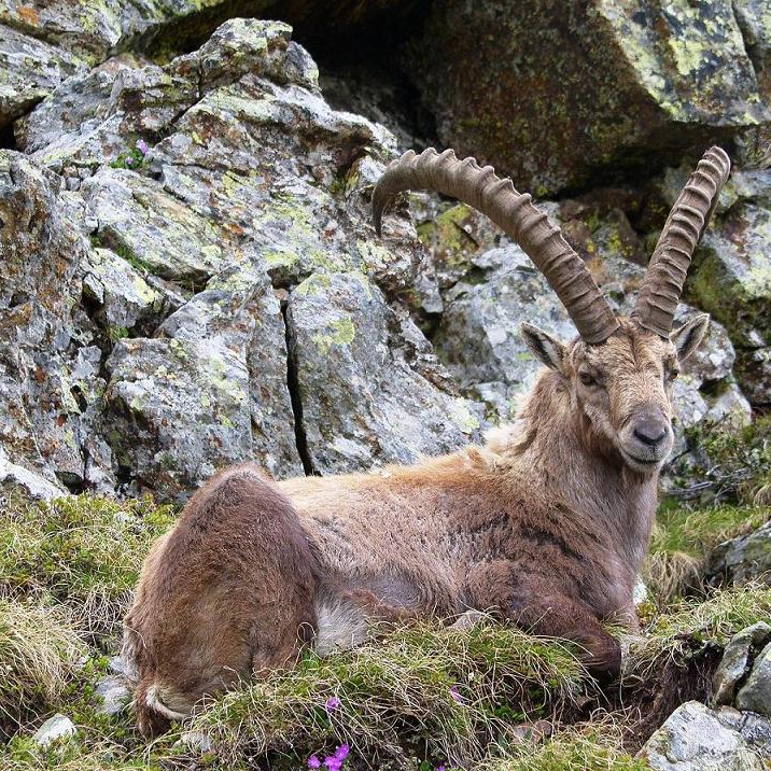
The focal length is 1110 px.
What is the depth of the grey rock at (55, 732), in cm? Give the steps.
Opposite edges: (34, 740), (72, 721)
True span ≈ 25.2 cm
Span in the image = √((72 − 34)² + (740 − 721)²) = 42 px
Distance = focal length × true span / span in the image = 1110 × 25.2 / 42 = 666.0 cm
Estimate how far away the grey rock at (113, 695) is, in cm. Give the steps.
Opposite edges: (112, 675), (112, 715)
True span ≈ 25.7 cm
Span in the image = 715 − 675 = 40 px
Distance = focal length × true span / span in the image = 1110 × 25.7 / 40 = 713.2 cm
